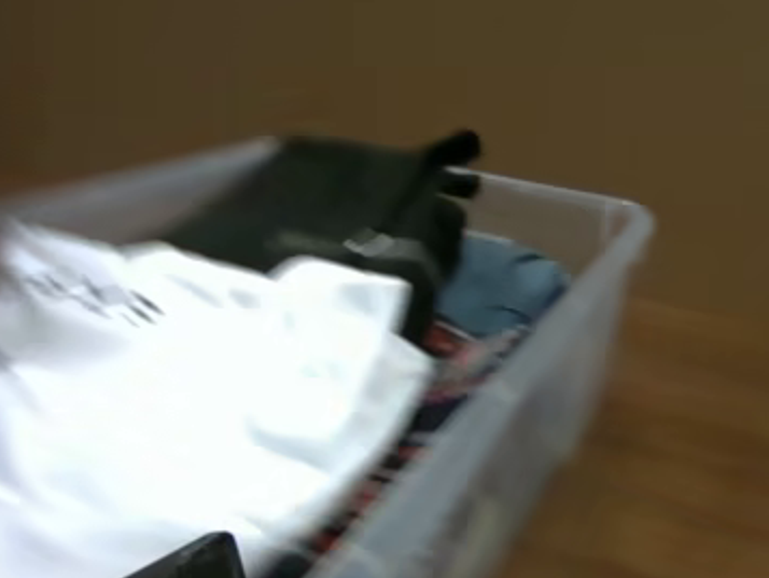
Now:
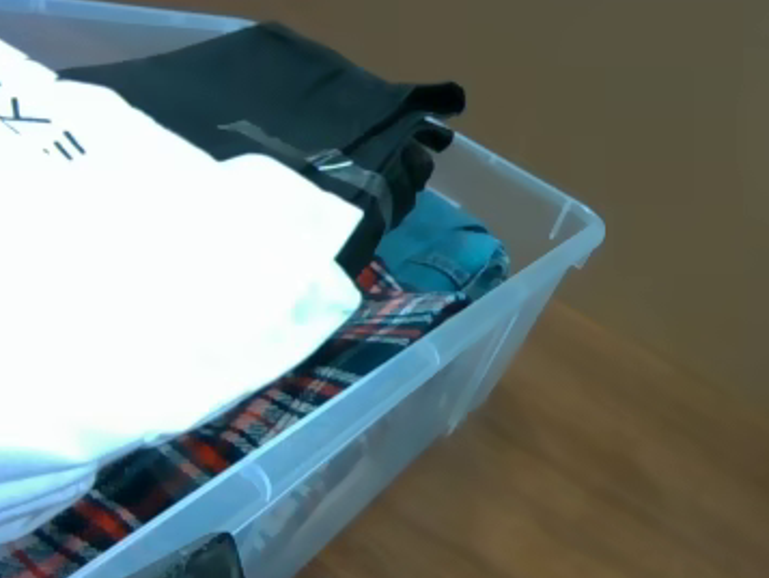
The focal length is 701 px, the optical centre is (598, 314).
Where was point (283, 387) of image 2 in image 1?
[385, 463]
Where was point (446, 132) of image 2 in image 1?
[471, 177]
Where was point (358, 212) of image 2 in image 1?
[402, 282]
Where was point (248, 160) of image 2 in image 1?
[297, 269]
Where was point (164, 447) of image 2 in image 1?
[298, 549]
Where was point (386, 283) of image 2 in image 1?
[457, 337]
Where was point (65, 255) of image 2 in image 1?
[162, 405]
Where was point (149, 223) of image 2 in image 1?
[225, 353]
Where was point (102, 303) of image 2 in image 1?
[203, 437]
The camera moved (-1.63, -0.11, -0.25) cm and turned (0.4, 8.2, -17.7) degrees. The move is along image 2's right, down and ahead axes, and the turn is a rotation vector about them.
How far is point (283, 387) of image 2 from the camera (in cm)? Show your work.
Match in image 1: (385, 463)
Lens distortion: small
Corrected for the turn = (385, 463) rotated by (-0.4, -8.2, 17.7) degrees = (232, 385)
Disparity in x = 232 − 283 = -51 px
Pixels from centre = 232 − 598 = -366 px
Depth = (focal length × move right − pixels from centre × move ahead) / disparity = (701 × (-1.63) − (-366) × (-0.25)) / (-51) = (-1142.63 − 91.5) / (-51) = -1234.13 / (-51) = 24.2 cm
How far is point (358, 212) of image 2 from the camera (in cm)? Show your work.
Match in image 1: (402, 282)
Lens distortion: small
Corrected for the turn = (402, 282) rotated by (-0.4, -8.2, 17.7) degrees = (310, 208)
Disparity in x = 310 − 358 = -48 px
Pixels from centre = 310 − 598 = -288 px
Depth = (focal length × move right − pixels from centre × move ahead) / disparity = (701 × (-1.63) − (-288) × (-0.25)) / (-48) = (-1142.63 − 72) / (-48) = -1214.63 / (-48) = 25.3 cm
